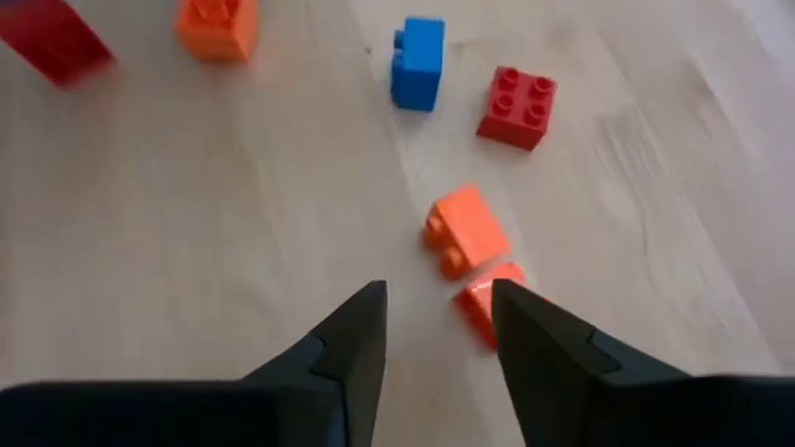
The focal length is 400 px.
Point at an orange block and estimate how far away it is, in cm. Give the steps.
Location: (216, 22)
Opposite edges: (177, 31), (257, 31)
Size in pixels = 257 - 177 = 80 px
Physical size ≈ 4.0 cm
Depth = focal length · physical size / size in pixels = 400 · 4.0 / 80 = 20.0 cm
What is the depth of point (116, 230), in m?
0.185
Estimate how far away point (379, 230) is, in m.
0.193
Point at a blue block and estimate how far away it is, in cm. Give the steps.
Location: (417, 56)
Opposite edges: (393, 61), (441, 66)
Size in pixels = √((441 - 393)² + (66 - 61)²) = 48 px
Physical size ≈ 2.4 cm
Depth = focal length · physical size / size in pixels = 400 · 2.4 / 48 = 20.0 cm
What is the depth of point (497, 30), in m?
0.236
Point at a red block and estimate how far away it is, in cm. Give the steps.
Location: (514, 123)
Opposite edges: (508, 143), (528, 75)
Size in pixels = √((528 - 508)² + (143 - 75)²) = 71 px
Physical size ≈ 3.5 cm
Depth = focal length · physical size / size in pixels = 400 · 3.5 / 71 = 19.7 cm
